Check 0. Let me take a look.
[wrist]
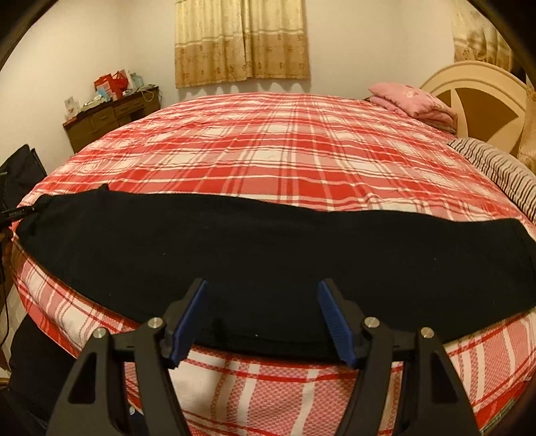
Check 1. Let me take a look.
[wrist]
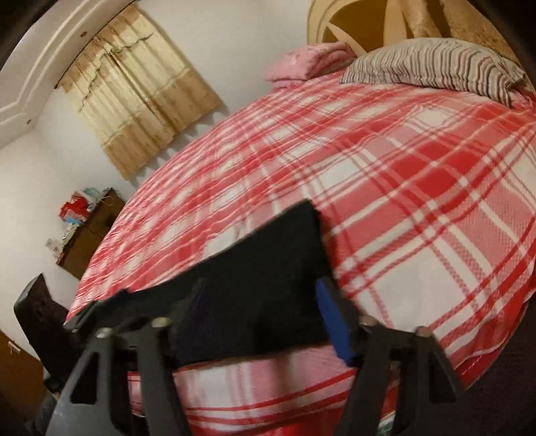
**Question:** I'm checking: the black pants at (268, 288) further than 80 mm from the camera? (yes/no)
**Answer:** yes

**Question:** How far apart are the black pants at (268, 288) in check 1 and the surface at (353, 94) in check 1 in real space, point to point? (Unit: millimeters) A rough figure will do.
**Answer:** Around 566 mm, point to point.

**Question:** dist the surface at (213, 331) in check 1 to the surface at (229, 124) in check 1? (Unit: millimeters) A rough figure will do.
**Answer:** Roughly 1091 mm.

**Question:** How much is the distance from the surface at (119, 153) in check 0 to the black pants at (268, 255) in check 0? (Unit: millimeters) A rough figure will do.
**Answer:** That's roughly 537 mm.

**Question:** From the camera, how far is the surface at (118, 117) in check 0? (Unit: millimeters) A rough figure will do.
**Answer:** Looks like 1542 mm.

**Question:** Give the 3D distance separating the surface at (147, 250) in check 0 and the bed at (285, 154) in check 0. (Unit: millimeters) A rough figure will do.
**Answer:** Roughly 261 mm in a straight line.

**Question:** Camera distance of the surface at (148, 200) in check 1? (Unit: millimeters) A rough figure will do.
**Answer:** Roughly 828 mm.

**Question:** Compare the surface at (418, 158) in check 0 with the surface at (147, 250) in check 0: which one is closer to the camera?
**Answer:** The surface at (147, 250) in check 0 is closer.

